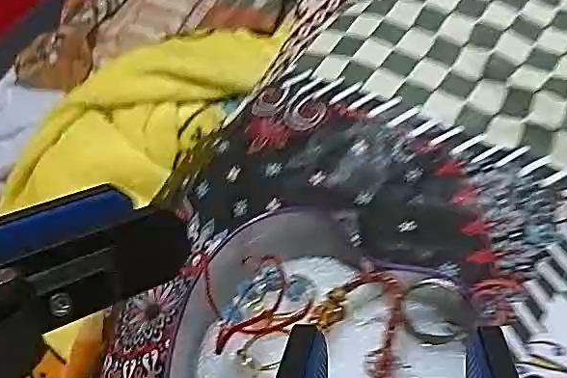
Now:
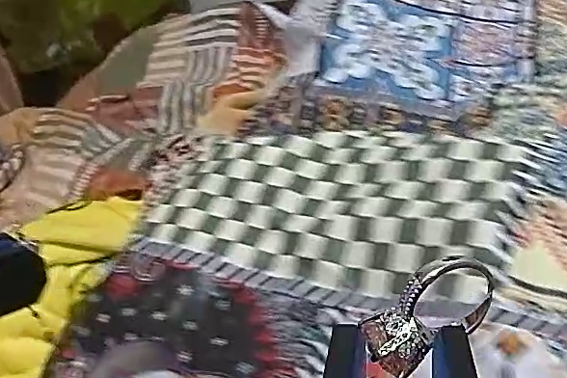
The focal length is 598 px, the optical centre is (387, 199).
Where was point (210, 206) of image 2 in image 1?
[398, 40]
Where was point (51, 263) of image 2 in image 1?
[156, 103]
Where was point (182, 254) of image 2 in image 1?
[357, 98]
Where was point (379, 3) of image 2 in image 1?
out of view
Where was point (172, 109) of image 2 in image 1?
out of view
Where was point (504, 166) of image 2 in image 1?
out of view
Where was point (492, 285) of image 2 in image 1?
out of view
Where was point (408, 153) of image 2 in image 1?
out of view
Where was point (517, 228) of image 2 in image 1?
out of view
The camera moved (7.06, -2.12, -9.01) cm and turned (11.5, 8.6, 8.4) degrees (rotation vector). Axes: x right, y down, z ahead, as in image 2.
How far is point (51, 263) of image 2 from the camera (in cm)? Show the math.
Match in image 1: (156, 103)
Lens distortion: too large to triangulate
Estimated depth ~ 46.3 cm
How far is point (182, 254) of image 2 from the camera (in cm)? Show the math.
Match in image 1: (357, 98)
Lens distortion: too large to triangulate
Estimated depth ~ 35.5 cm
